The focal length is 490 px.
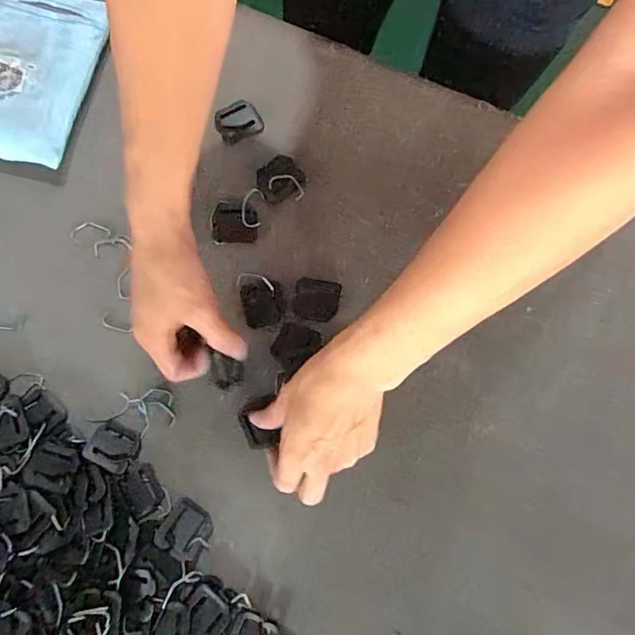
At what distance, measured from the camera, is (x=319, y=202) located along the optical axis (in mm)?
428

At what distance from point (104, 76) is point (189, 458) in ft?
1.165

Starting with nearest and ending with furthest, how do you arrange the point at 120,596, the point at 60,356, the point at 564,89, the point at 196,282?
the point at 564,89 → the point at 196,282 → the point at 120,596 → the point at 60,356

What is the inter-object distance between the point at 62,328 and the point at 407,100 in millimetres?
364

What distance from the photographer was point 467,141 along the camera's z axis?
43.7cm

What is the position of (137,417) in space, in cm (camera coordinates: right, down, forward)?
(-14.7, 8.2, 39.9)

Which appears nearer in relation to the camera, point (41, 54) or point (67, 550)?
point (67, 550)

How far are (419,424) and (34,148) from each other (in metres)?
0.401

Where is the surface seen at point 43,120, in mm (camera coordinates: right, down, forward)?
(-236, -169, 420)

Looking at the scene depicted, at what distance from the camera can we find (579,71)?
0.706ft

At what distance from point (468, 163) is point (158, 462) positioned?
0.368 m

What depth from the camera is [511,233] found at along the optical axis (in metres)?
0.232

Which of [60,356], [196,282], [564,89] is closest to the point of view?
[564,89]

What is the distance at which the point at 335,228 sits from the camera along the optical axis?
1.394ft

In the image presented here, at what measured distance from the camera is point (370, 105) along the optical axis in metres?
0.443

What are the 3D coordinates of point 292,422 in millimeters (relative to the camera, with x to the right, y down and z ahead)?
(-16, 70, 324)

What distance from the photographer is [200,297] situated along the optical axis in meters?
0.322

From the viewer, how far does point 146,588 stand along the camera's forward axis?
0.366 meters

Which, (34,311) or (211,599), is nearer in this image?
(211,599)

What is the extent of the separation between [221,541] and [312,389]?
0.162 meters

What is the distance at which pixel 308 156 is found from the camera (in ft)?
1.425

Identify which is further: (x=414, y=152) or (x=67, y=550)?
(x=414, y=152)

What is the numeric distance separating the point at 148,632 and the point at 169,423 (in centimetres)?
15.2
